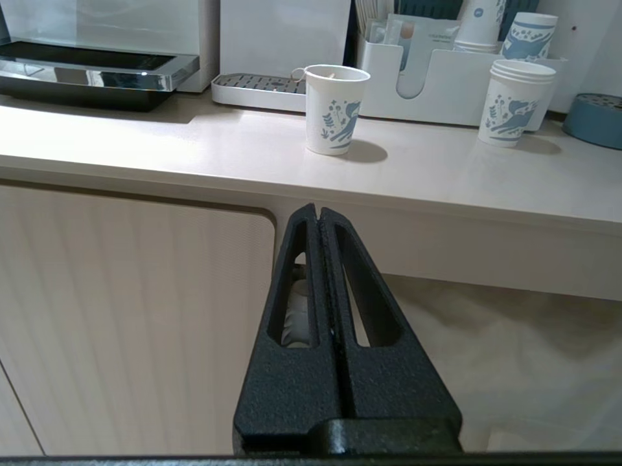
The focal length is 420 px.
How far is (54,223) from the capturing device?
0.466 m

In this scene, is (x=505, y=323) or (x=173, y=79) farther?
(x=505, y=323)

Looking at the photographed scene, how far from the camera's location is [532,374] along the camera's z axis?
73.0cm

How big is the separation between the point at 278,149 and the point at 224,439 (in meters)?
0.494

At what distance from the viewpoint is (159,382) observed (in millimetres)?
618

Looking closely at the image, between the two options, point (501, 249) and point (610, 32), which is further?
point (610, 32)

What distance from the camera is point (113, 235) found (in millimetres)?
472

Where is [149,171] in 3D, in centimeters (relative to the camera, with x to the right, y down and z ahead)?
(-16.9, -6.5, 43.3)

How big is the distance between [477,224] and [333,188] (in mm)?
157

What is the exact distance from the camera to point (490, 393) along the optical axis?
0.749m

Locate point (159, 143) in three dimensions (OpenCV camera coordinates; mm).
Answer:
(-180, -107, 490)

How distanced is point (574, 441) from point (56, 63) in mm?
984

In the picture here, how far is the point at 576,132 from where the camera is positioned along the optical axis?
67.1cm

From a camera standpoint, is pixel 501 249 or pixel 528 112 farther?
pixel 528 112

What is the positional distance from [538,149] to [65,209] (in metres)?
0.619

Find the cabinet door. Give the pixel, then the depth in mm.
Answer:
(92, 311), 542 mm

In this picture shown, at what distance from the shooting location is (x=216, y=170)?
1.459ft

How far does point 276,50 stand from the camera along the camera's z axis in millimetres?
662
